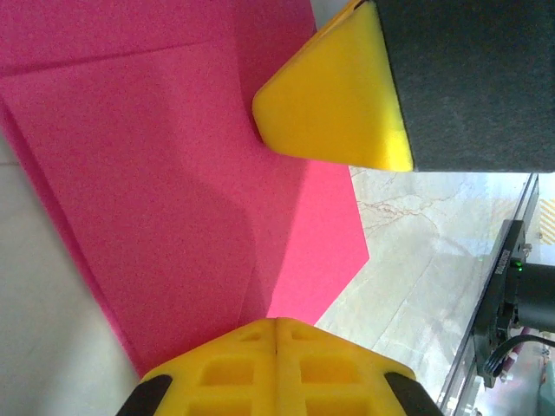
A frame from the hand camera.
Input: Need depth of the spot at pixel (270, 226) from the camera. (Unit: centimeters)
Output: about 9.9 cm
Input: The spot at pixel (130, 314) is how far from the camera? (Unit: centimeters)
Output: about 7.0 cm
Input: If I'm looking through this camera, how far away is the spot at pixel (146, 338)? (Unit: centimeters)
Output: about 7.3 cm
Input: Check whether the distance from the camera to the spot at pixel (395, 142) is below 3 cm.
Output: nope
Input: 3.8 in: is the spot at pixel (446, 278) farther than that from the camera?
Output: yep
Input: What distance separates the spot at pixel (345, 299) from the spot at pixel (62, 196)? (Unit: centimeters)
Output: about 10.3 cm
